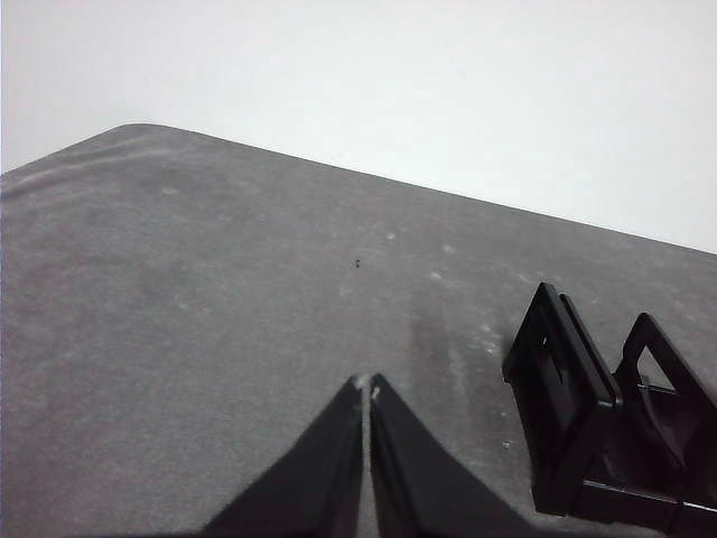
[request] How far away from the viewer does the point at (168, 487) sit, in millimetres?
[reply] 246 millimetres
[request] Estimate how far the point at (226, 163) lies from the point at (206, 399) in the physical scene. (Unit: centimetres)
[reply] 42.2 centimetres
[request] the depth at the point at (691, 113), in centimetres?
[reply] 64.3 centimetres
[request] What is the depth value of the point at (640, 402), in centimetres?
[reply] 34.9 centimetres
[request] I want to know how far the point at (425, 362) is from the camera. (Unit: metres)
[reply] 0.372 metres
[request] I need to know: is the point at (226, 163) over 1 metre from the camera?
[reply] No
